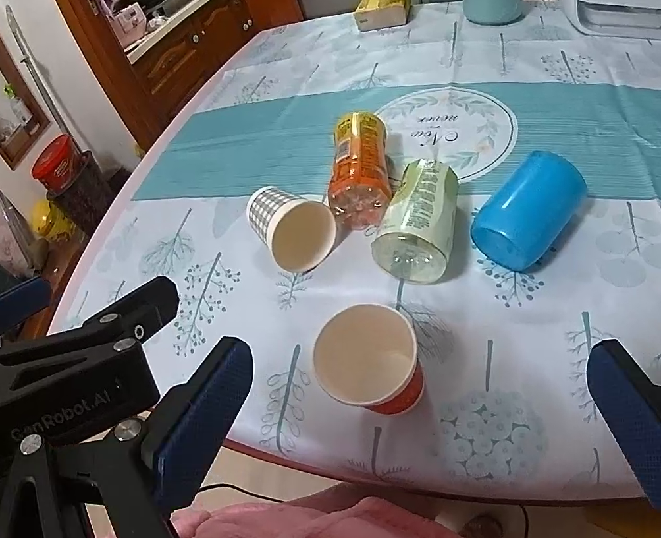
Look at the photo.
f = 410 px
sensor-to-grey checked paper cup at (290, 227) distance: 41.9 centimeters
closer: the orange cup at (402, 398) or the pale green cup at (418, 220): The orange cup
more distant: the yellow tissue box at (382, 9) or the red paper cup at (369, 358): The yellow tissue box
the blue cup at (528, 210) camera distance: 33.2 centimeters
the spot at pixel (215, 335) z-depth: 45.1 centimeters
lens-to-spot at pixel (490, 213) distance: 35.0 centimeters
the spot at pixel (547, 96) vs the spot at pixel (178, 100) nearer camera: The spot at pixel (547, 96)
